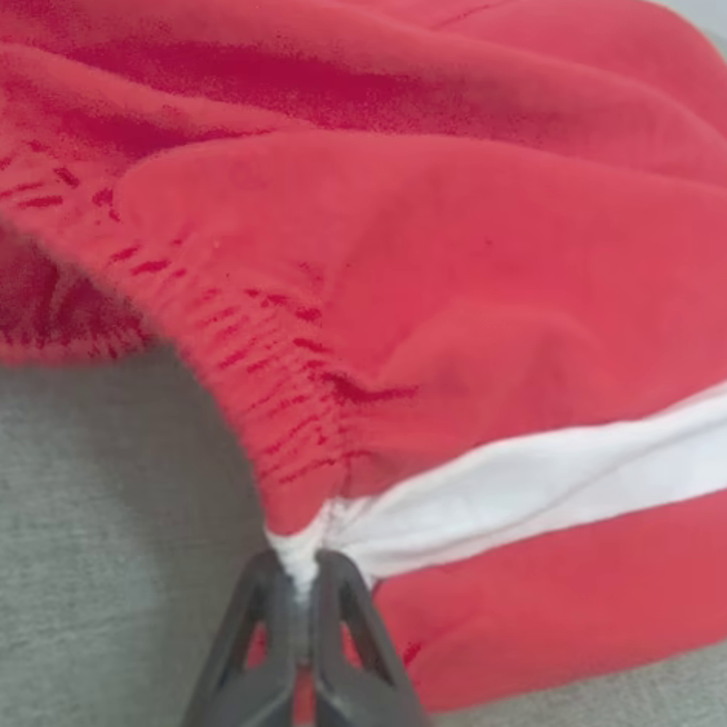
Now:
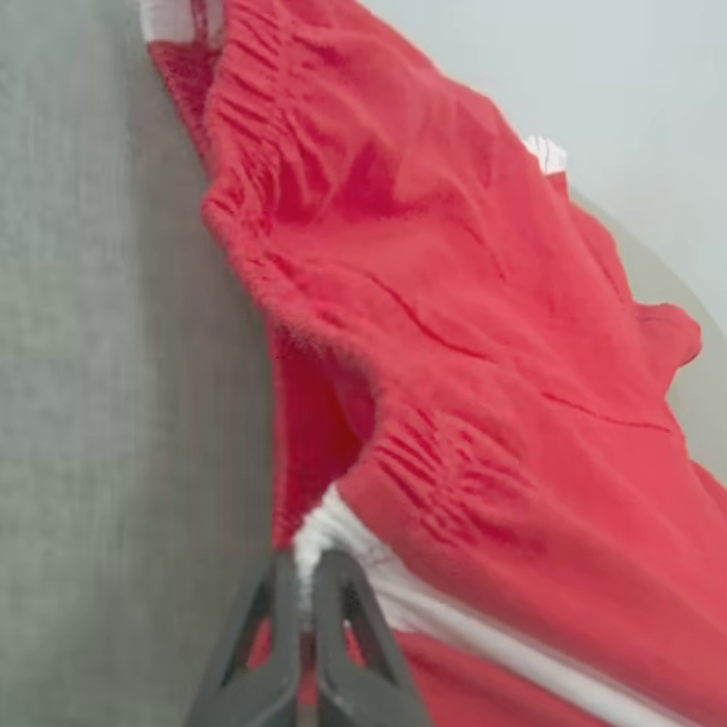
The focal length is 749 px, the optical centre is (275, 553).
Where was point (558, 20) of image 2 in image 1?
out of view
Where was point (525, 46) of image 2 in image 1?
out of view
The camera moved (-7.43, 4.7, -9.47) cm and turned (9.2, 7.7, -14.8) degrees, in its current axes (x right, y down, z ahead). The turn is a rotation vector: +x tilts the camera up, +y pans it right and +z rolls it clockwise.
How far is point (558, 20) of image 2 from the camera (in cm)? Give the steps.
Match in image 1: out of view, so can't triangulate
Depth by eye ≈ 59.0 cm
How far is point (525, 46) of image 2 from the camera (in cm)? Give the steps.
Match in image 1: out of view, so can't triangulate
Depth by eye ≈ 60.4 cm
